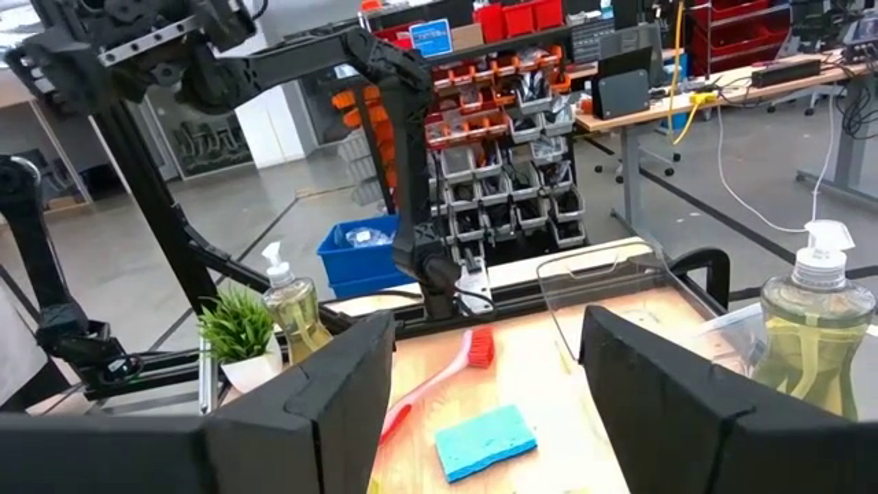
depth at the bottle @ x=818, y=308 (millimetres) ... 300
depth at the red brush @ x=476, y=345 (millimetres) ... 632
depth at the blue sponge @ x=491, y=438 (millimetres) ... 490
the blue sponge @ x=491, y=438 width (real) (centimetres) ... 5.4
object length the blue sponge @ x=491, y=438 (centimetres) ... 10.2
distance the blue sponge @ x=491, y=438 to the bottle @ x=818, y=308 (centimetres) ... 32.5
